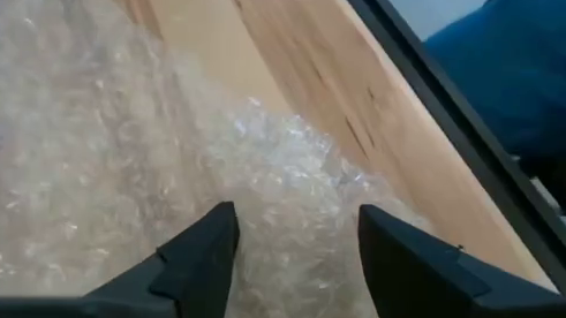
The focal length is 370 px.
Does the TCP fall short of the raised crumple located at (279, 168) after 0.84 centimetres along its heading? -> yep
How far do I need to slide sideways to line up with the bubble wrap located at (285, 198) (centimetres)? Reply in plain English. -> It's 0.3 centimetres to the left.
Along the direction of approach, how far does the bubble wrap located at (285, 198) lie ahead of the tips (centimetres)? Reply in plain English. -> Close to 1.2 centimetres.
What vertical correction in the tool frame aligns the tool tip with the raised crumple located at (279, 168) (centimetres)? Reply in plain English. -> Should be 1.0 centimetres up.
